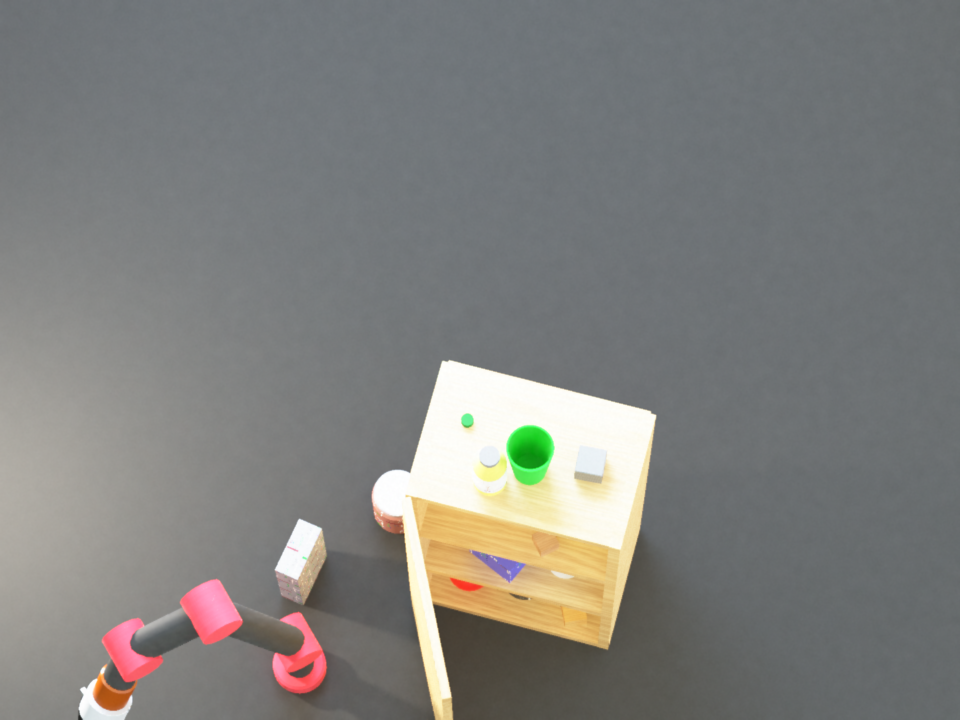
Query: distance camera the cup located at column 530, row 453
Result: 5.01 metres or so.
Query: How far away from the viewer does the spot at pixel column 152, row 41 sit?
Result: Somewhere near 5.90 metres.
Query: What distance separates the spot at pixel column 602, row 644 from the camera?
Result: Roughly 5.54 metres from the viewpoint.
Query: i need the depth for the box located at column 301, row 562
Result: That's 5.44 metres.
